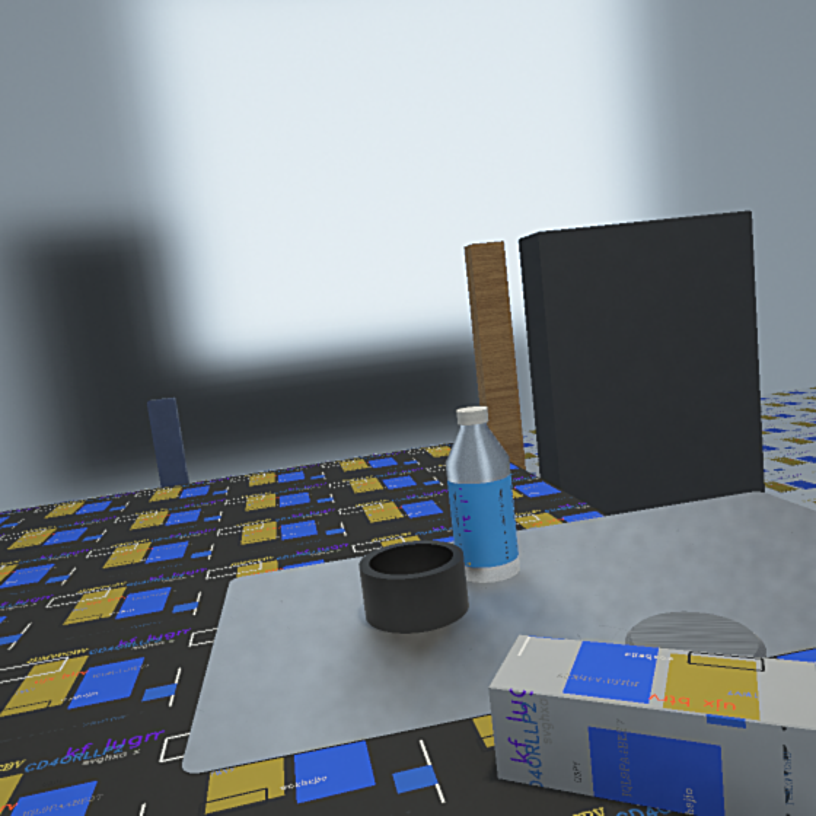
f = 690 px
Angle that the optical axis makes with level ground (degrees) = 8
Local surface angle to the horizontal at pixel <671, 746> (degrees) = 90
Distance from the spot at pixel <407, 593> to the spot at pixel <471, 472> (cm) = 13.6
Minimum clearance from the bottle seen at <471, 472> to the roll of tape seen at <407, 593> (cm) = 2.5
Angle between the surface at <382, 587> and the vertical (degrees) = 0
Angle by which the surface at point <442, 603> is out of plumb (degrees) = 0
